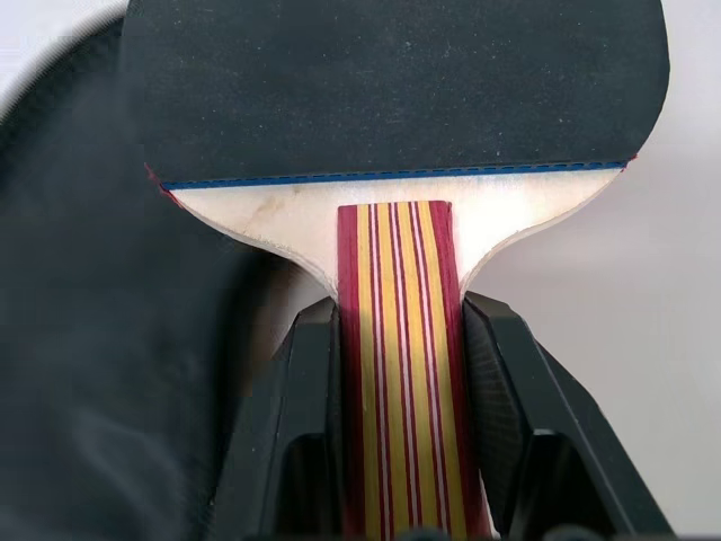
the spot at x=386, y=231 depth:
0.09 m
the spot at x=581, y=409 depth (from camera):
0.06 m
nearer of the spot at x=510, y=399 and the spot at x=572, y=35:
The spot at x=510, y=399
